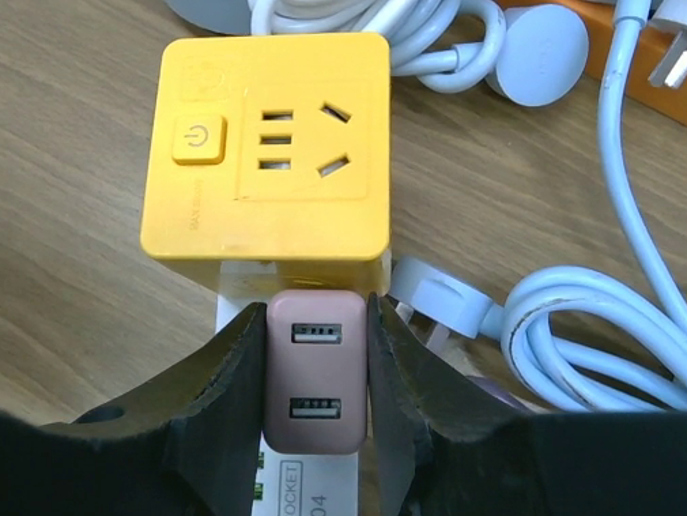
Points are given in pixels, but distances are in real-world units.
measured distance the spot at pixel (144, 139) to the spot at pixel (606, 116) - 17.9 cm
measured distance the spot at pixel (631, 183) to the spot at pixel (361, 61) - 14.3 cm
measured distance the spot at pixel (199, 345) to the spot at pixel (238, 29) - 12.8 cm
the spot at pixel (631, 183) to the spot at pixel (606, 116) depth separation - 3.8 cm
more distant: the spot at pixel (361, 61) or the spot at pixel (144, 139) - the spot at pixel (144, 139)
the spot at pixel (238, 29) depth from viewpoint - 21.5 cm
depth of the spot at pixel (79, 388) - 20.9 cm
